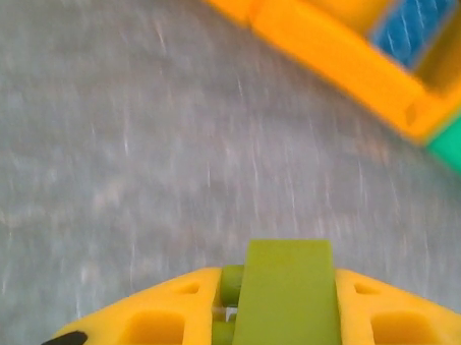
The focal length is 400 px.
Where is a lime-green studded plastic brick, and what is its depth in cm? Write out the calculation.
Position in the image: (288, 333)
Edges: (237, 313), (338, 313)
Size in pixels = 338 - 237 = 101 px
True size ~ 1.8 cm
Depth = focal length * true size / size in pixels = 400 * 1.8 / 101 = 7.1 cm
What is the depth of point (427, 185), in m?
0.259
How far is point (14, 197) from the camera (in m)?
0.221
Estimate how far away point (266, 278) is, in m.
0.081
